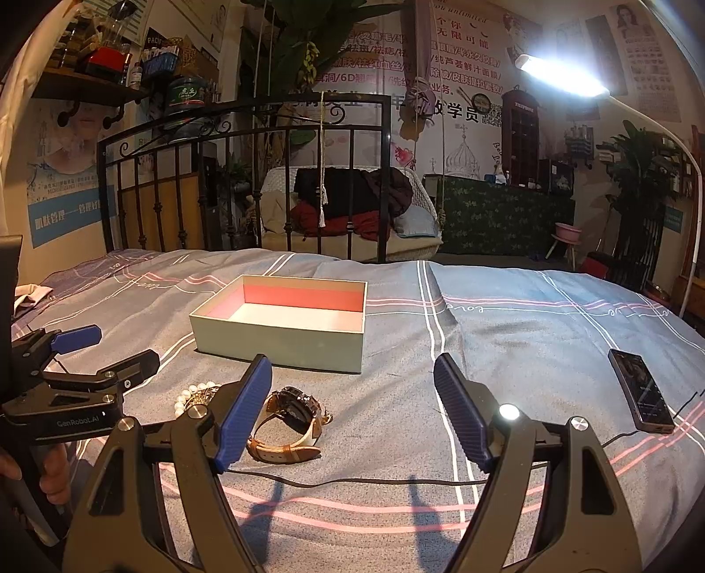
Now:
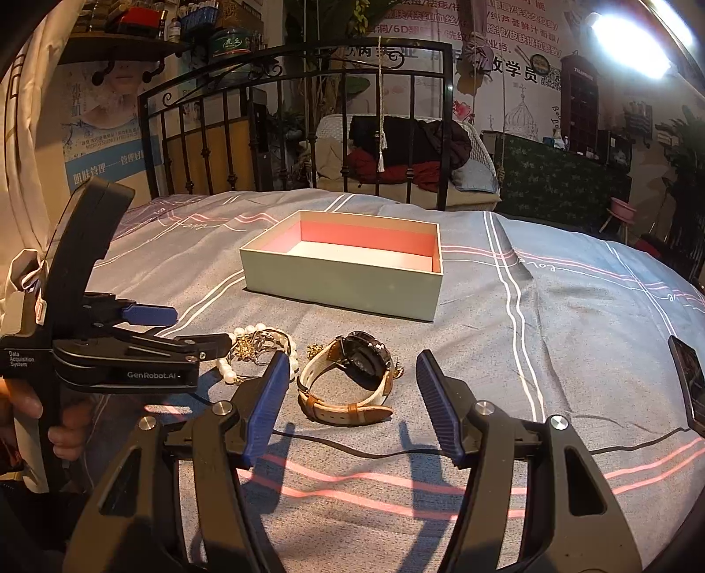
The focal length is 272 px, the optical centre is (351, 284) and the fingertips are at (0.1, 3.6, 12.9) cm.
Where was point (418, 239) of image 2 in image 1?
[350, 297]
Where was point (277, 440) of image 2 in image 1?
[230, 476]
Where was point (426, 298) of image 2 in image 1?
[351, 353]
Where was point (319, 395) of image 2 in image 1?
[262, 440]
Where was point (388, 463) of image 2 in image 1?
[318, 490]
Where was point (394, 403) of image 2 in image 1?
[323, 443]
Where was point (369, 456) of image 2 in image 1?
[304, 486]
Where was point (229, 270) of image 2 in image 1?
[182, 331]
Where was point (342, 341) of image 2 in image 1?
[278, 395]
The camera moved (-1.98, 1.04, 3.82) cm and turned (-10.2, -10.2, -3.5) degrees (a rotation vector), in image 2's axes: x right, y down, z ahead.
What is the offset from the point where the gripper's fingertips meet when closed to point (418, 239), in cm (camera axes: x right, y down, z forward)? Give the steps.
Same point in image 1: (350, 297)
Lens distortion: too large to triangulate
Depth by eye ≈ 35.2 cm
Right of the camera ≈ 9.0 cm
Down from the camera ≈ -6.0 cm
From the fingertips = (right, down, depth) - fingertips = (9.0, -6.0, 35.2) - (0.1, 3.6, 12.9) = (8.9, -9.6, 22.3) cm
Between the fingers? no
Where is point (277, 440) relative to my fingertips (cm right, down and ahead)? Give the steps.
Same point in image 1: (230, 476)
Lens distortion: too large to triangulate
Depth by eye ≈ 13.0 cm
Right of the camera ≈ -4.1 cm
Down from the camera ≈ 8.7 cm
From the fingertips = (right, down, depth) - fingertips = (-4.1, 8.7, 13.0) - (0.1, 3.6, 12.9) = (-4.2, 5.1, 0.1) cm
Between the fingers? no
